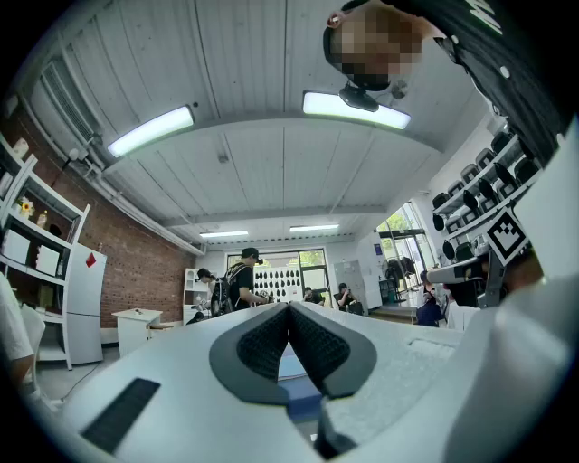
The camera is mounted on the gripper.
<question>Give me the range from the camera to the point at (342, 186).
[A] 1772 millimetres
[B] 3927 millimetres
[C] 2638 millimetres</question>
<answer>C</answer>
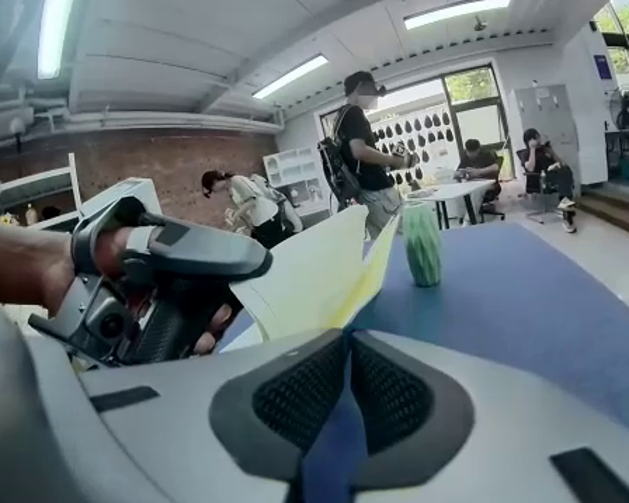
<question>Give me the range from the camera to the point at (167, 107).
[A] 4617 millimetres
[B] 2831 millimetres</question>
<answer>B</answer>
